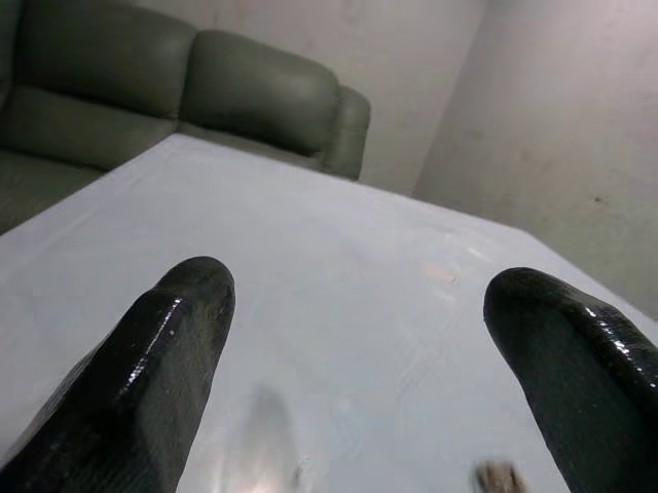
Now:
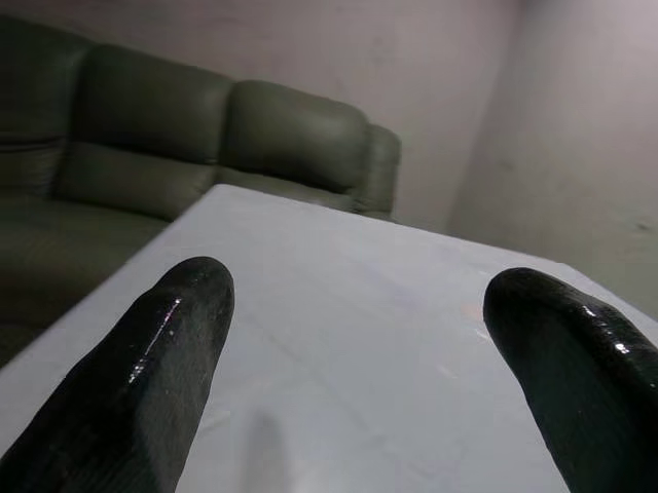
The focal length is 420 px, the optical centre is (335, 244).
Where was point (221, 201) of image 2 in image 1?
[177, 153]
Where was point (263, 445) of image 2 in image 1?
hidden
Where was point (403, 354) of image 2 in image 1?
[361, 310]
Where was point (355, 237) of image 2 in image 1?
[319, 196]
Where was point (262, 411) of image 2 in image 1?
hidden
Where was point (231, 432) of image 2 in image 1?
hidden
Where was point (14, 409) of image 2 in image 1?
out of view
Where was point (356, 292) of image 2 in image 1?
[316, 248]
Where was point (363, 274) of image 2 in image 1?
[325, 232]
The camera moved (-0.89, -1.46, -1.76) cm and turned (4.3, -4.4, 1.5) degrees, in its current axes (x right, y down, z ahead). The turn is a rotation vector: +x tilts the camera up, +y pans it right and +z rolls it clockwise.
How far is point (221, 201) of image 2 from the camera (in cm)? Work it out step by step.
Match in image 1: (177, 153)
Lens distortion: small
Corrected for the turn = (177, 153) rotated by (-4.3, 4.4, -1.5) degrees = (213, 191)
Disparity in y = 191 - 201 = -10 px
Pixels from centre = 191 - 244 = -53 px
Depth = (focal length * move down - pixels from centre * move ahead) / disparity = (420 * (-1.46) - (-53) * (-1.76)) / (-10) = (-613.2 - 93.28) / (-10) = -706.48 / (-10) = 70.6 cm
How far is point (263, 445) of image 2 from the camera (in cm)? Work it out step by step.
Match in image 1: hidden, so can't triangulate
Estimated depth ≈ 22.9 cm
